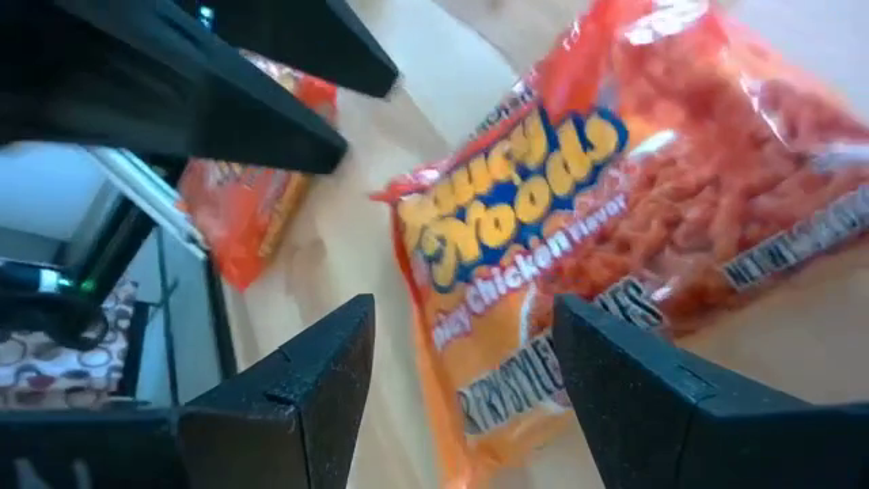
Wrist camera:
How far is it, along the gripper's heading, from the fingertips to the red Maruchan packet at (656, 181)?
0.4 in
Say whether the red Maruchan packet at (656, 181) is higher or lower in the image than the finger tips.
higher
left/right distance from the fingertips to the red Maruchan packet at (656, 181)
right 1.8 in
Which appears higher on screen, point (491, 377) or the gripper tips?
the gripper tips
